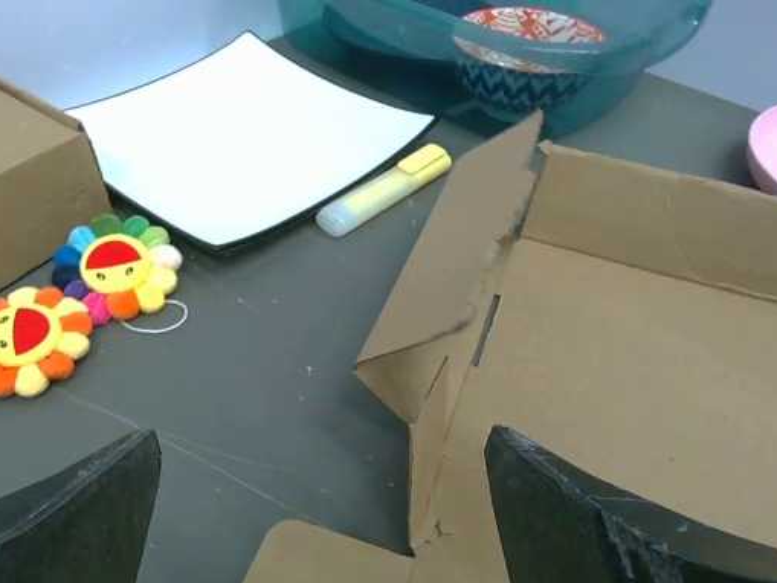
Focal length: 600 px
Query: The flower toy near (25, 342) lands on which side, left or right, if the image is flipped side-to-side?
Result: right
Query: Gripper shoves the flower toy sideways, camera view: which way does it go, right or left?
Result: left
